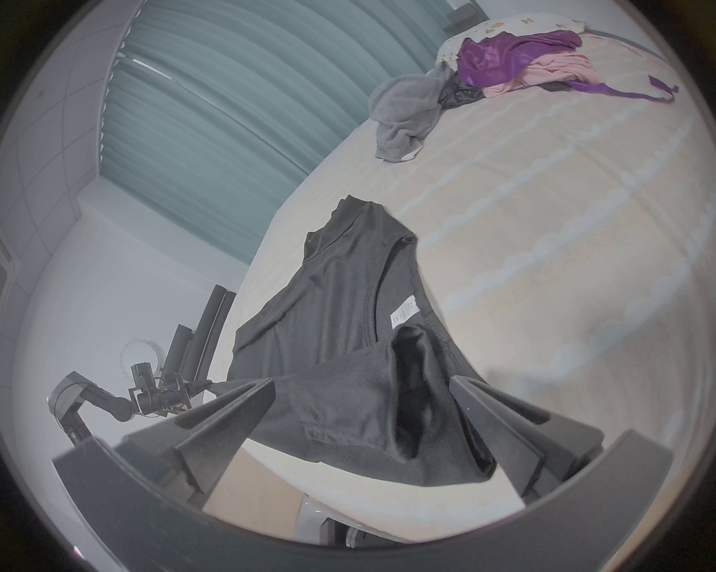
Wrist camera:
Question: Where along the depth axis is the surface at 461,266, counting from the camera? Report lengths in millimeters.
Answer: About 157 mm.

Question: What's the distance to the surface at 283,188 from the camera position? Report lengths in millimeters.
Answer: About 1591 mm.

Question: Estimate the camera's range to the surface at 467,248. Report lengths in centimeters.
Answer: About 16.0 cm.

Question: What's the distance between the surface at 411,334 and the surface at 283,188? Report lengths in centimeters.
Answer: About 186.0 cm.

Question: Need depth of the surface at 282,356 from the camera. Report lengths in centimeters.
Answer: About 29.8 cm.

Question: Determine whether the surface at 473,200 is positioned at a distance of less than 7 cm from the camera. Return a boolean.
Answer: False

